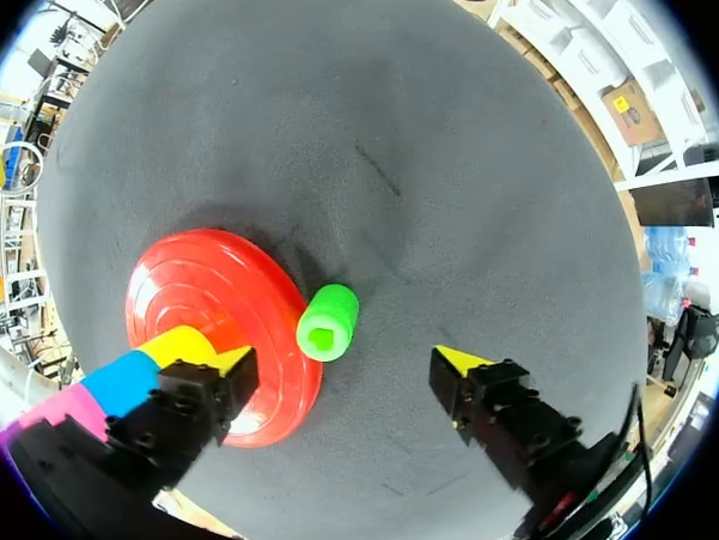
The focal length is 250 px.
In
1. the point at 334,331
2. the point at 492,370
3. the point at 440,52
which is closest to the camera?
the point at 492,370

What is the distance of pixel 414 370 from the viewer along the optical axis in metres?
0.155

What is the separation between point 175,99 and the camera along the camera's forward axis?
5.46 inches

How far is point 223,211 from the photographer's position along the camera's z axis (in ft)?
0.488

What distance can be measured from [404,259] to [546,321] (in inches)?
4.71

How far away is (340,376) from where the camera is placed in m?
0.158

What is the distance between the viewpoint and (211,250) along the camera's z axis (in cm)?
12.9

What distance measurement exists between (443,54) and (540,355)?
236mm

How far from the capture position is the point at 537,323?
0.147 meters

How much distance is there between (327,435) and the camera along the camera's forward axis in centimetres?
16.6

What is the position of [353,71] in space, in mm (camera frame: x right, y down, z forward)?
(-3, -134, 133)

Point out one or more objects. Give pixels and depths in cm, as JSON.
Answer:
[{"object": "green cylinder", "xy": [328, 323], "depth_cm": 10.0}]

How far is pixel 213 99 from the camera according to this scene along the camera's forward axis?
0.454ft

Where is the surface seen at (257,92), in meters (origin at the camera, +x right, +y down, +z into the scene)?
(-0.072, -0.126, 0.137)

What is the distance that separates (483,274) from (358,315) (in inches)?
3.25

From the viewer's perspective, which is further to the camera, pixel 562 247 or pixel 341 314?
pixel 562 247

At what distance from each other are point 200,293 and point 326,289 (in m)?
0.078

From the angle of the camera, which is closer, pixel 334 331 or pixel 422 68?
pixel 334 331
